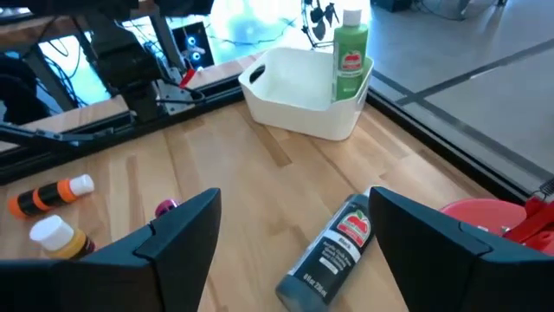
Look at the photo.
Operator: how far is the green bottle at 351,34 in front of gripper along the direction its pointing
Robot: Estimated 33.9 centimeters.
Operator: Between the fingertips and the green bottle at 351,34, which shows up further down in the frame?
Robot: The fingertips are further down in the frame.
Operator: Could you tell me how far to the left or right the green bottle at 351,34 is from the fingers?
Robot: Maybe 9.7 centimeters right.
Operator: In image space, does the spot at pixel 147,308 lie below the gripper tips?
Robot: Yes.
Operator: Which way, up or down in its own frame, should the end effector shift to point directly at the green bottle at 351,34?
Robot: Move the gripper up.
